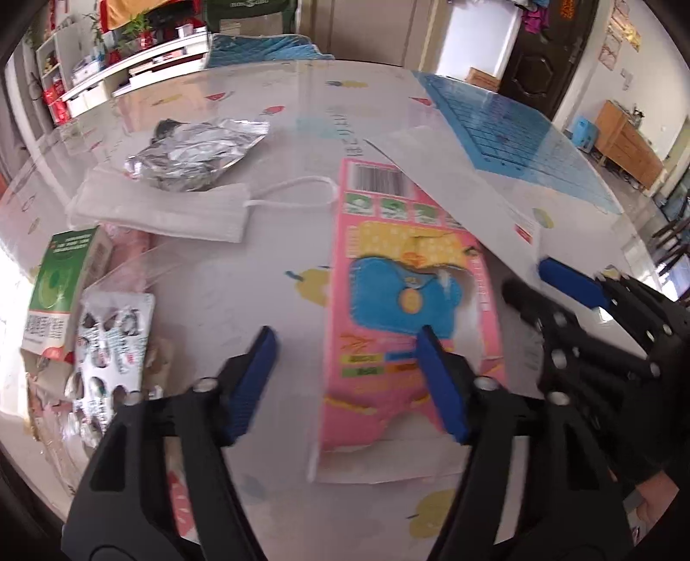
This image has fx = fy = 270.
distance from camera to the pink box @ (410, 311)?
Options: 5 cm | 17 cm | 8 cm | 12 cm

12 cm

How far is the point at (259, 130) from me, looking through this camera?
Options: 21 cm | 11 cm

21 cm

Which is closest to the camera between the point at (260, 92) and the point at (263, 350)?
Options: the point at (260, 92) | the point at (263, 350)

the point at (263, 350)

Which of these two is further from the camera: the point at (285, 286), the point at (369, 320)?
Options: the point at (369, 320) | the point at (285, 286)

the point at (285, 286)

